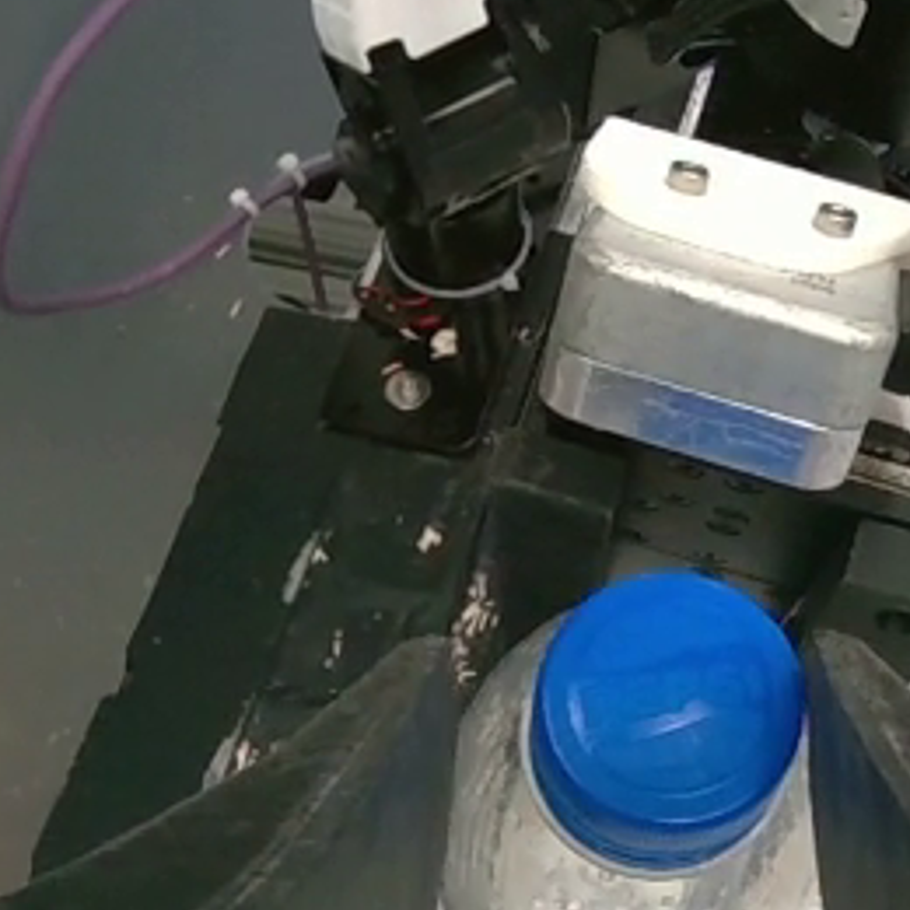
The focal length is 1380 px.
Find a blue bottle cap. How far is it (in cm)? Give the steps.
Pixel: (670, 694)
Opposite edges: (617, 863), (711, 581)
Size in the image = sqrt((711 - 617)^2 + (863 - 581)^2) = 297 px
True size ≈ 3.3 cm
Distance = focal length * true size / size in the image = 1380 * 3.3 / 297 = 15.3 cm
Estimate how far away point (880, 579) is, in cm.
21.8
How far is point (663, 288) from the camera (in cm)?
16.7
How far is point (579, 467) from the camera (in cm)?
22.1
